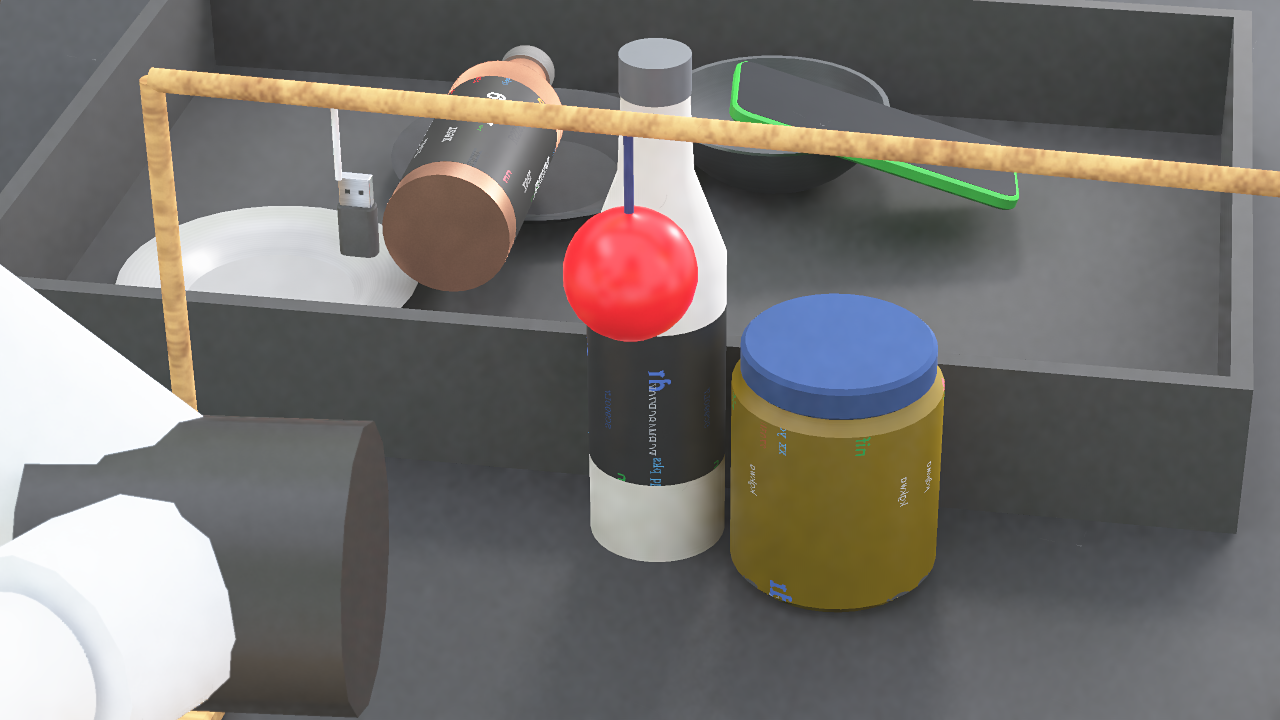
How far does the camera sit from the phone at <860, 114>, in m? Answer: 1.5m
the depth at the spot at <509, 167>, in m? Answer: 1.5m
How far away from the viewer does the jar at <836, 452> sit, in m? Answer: 1.2m
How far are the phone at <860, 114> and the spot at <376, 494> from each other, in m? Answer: 0.8m
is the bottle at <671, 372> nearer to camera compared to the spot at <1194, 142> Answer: Yes
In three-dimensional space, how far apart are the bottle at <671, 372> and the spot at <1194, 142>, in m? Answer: 0.5m
